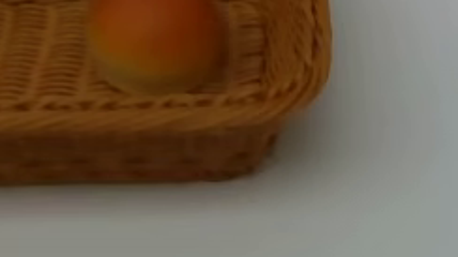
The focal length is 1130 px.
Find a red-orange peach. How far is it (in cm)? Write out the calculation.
Location: (158, 36)
Edges: (89, 27), (224, 27)
Apparent size = 224 - 89 = 135 px
Actual size ≈ 6.6 cm
Depth = focal length · actual size / apparent size = 1130 · 6.6 / 135 = 55.2 cm
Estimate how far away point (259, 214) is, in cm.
52.8
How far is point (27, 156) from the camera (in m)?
0.517
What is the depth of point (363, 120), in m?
0.574
